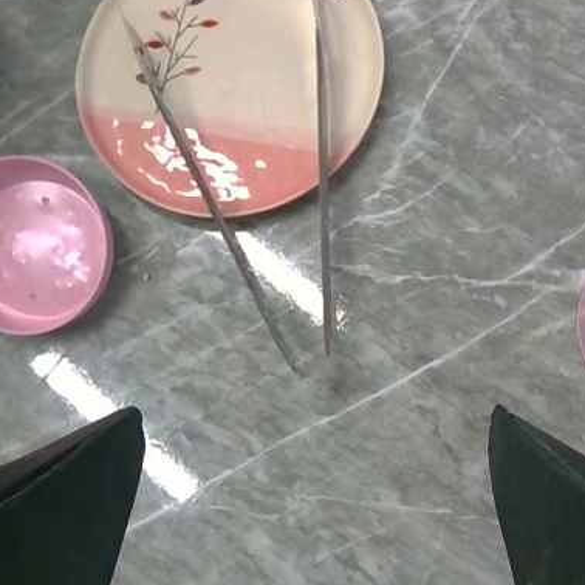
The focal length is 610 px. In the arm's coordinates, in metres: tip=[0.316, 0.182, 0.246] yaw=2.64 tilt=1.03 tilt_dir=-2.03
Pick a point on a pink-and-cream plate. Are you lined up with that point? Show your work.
Pink-and-cream plate: at (231, 42)
Going straight down, the gripper lands at: (359, 434)
Offset right in the image: about -0.085 m
Offset up in the image: about 0.266 m
Image right, in the arm's axes = (cos(yaw), sin(yaw)) = (cos(2.64), sin(2.64)) = (-0.877, 0.481)
Image up, in the arm's axes = (-sin(yaw), cos(yaw)) = (-0.481, -0.877)
Move = offset right * image right + offset up * image up = -0.085 * (-0.877, 0.481) + 0.266 * (-0.481, -0.877) = (-0.053, -0.274) m
Goal = tip + move = (0.316, 0.182) + (-0.053, -0.274) = (0.263, -0.092) m
Distance to move = sqrt((-0.053)^2 + (-0.274)^2) = 0.279 m
Lined up (within 0.02 m)? 0.279 >= 0.02, so no
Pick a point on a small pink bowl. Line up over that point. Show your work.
Small pink bowl: at (23, 236)
Going straight down, the gripper lands at: (359, 434)
Offset right in the image: about -0.222 m
Offset up in the image: about 0.131 m
Image right, in the arm's axes = (cos(yaw), sin(yaw)) = (cos(2.64), sin(2.64)) = (-0.877, 0.481)
Image up, in the arm's axes = (-sin(yaw), cos(yaw)) = (-0.481, -0.877)
Move = offset right * image right + offset up * image up = -0.222 * (-0.877, 0.481) + 0.131 * (-0.481, -0.877) = (0.132, -0.222) m
Goal = tip + move = (0.316, 0.182) + (0.132, -0.222) = (0.448, -0.040) m
Distance to move = sqrt(0.132^2 + (-0.222)^2) = 0.258 m
Already lined up (within 0.02 m)? 0.258 >= 0.02, so no
